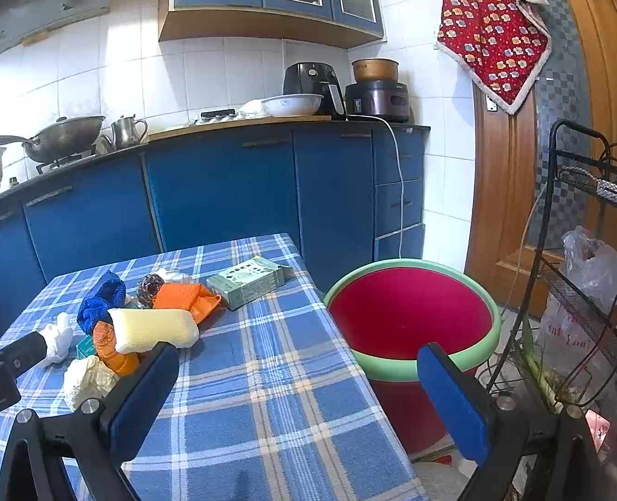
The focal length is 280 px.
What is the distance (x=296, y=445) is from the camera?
158 millimetres

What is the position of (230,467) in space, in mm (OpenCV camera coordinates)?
(-51, 144, 142)

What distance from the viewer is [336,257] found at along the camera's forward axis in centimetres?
111.7

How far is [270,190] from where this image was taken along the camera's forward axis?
0.866 metres

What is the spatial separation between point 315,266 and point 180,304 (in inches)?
31.40

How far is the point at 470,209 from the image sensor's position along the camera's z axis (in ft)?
3.864

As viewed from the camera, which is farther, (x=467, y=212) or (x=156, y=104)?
(x=467, y=212)

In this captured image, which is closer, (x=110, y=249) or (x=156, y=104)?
(x=110, y=249)

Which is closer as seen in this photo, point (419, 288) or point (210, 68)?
point (419, 288)

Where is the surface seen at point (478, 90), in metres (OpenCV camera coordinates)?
(0.711, -0.674, 0.879)

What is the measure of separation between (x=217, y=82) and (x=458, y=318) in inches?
51.17

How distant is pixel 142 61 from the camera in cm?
85.7

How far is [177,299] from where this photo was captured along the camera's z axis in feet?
0.959

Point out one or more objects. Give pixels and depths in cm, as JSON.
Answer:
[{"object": "red bin", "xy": [412, 313], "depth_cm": 45.1}]

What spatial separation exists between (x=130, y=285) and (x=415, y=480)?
0.466 meters

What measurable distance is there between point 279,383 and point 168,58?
133.0 centimetres

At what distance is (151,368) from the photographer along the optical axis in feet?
0.266

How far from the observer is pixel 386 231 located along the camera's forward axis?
1260 mm
